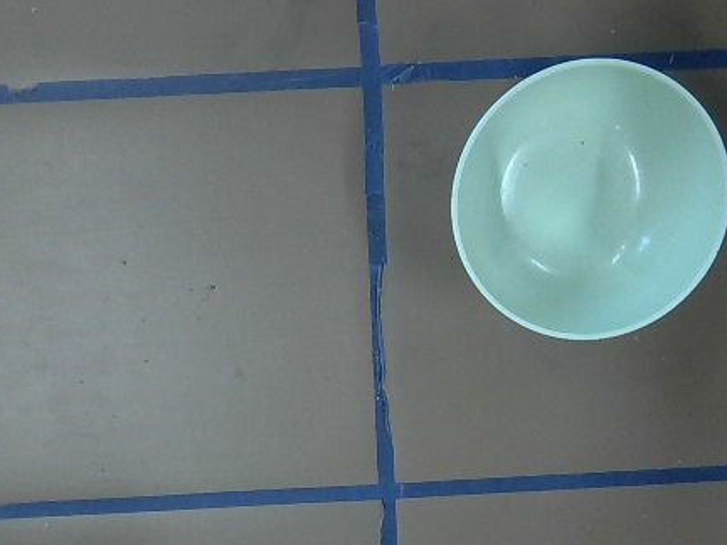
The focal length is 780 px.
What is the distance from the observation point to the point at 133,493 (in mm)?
470

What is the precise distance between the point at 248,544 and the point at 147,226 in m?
0.202

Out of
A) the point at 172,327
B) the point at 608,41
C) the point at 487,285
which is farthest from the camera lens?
the point at 172,327

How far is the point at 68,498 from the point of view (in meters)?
0.471

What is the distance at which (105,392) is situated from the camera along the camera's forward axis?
456 mm

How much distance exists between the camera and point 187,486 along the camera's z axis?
18.45 inches

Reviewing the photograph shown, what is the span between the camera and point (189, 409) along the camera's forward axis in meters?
0.458

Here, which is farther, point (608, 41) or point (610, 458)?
point (610, 458)

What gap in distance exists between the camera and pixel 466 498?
0.469 meters

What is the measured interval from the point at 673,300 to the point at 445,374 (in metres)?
0.135

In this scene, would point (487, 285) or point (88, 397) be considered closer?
point (487, 285)

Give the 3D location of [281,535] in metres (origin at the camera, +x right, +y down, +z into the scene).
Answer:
(-0.050, 0.161, 0.475)

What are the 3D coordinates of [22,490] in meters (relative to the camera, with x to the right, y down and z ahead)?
(-0.203, 0.130, 0.469)

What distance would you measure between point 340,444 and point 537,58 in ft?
0.804

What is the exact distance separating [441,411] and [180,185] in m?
0.196

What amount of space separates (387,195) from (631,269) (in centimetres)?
13.7

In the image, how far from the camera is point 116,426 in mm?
460

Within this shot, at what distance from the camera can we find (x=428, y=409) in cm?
45.7

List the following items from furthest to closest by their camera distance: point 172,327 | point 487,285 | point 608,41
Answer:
point 172,327 > point 608,41 > point 487,285

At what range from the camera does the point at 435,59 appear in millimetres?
416

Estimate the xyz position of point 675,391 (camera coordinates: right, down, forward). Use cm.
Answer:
(18.4, 7.0, 45.4)

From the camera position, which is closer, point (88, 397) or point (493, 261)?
point (493, 261)

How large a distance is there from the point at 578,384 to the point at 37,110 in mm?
336
